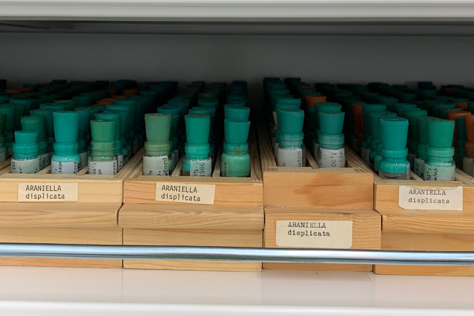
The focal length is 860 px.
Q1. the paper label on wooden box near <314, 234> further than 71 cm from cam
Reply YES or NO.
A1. NO.

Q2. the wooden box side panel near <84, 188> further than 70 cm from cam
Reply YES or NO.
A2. NO.

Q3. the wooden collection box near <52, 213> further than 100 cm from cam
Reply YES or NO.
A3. NO.

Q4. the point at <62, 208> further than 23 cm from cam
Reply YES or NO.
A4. YES.

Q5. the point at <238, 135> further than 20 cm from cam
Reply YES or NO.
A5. YES.

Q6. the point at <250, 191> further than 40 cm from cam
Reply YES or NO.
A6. YES.

